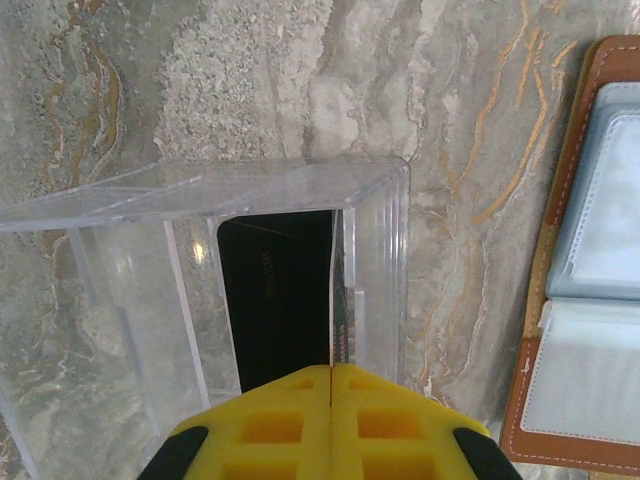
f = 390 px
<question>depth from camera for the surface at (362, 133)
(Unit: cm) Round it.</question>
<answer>13 cm</answer>
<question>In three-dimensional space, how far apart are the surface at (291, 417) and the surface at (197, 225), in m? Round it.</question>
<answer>0.10 m</answer>
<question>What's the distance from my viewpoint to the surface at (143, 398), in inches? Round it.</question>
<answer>7 in</answer>
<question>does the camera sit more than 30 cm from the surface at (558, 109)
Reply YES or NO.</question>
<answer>NO</answer>
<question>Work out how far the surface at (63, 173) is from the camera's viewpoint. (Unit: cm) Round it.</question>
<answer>15 cm</answer>
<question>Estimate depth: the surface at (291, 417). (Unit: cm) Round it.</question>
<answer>7 cm</answer>
